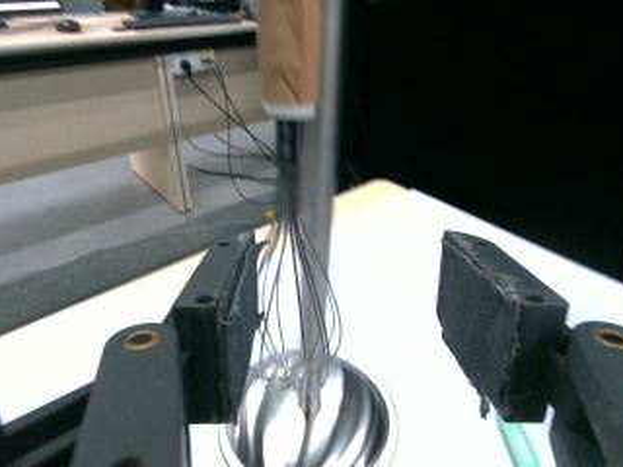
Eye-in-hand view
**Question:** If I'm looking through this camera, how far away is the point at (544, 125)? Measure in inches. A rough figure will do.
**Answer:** Maybe 44 inches.

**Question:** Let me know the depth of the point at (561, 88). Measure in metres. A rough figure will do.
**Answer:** Depth: 1.05 metres.

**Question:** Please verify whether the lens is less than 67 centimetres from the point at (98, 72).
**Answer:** no

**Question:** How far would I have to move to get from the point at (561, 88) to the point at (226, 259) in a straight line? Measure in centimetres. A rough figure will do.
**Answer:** That's roughly 122 centimetres.

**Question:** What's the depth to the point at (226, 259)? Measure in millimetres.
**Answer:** Roughly 88 millimetres from the viewpoint.

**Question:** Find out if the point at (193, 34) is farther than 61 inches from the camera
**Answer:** no

